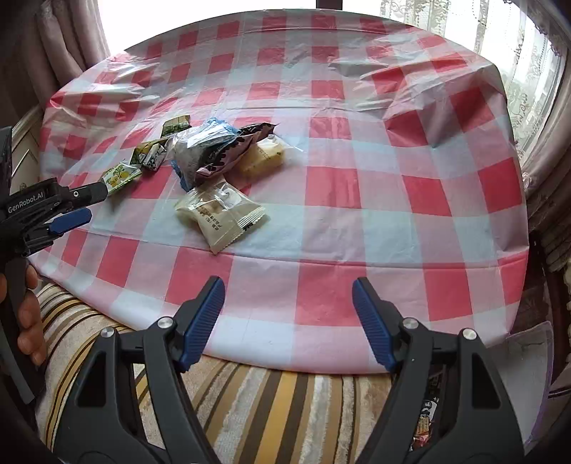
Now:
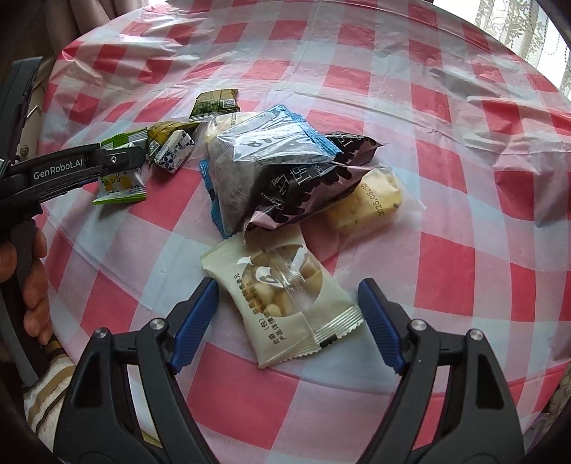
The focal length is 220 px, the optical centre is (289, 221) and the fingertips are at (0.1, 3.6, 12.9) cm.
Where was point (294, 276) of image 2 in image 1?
[222, 195]
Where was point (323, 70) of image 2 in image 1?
[246, 89]
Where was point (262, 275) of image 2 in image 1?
[206, 200]
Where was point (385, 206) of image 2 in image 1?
[271, 154]
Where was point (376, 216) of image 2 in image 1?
[265, 161]
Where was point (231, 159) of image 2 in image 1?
[186, 148]
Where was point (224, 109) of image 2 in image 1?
[181, 128]
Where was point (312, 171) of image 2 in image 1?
[226, 143]
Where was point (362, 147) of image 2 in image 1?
[262, 130]
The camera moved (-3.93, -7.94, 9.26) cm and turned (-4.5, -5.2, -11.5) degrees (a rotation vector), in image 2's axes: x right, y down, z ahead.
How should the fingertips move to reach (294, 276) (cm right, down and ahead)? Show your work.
Same point in image 1: (222, 195)
Lens distortion: small
Without the rotation = (222, 195) rotated by (4.5, 5.2, 11.5) degrees = (250, 167)
Shift in y = 167 - 276 = -109 px
Pixels from centre = 167 - 221 = -54 px
Depth = (focal length * move down - pixels from centre * move ahead) / shift = (220 * (-7.94) - (-54) * 9.26) / (-109) = (-1746.8 - (-500.04)) / (-109) = -1246.76 / (-109) = 11.4 cm
Right of the camera = (x - centre x) * depth / focal length = (294 - 289) * 11.4 / 220 = 0.3 cm
Down from the camera = (y - centre y) * depth / focal length = (276 - 221) * 11.4 / 220 = 2.9 cm
Offset = (right, down, depth) - fingertips = (0.3, 2.9, 11.4) - (0.1, 3.6, 12.9) = (0.2, -0.7, -1.5) cm
Between the fingers? maybe
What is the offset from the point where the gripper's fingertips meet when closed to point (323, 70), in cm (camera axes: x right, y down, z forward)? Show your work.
Same point in image 1: (246, 89)
Lens distortion: too large to triangulate
Depth by eye ~ 23.7 cm
Right of the camera ~ 4.4 cm
Down from the camera ~ -19.8 cm
Offset = (right, down, depth) - fingertips = (4.4, -19.8, 23.7) - (0.1, 3.6, 12.9) = (4.3, -23.4, 10.8) cm
Between the fingers? no
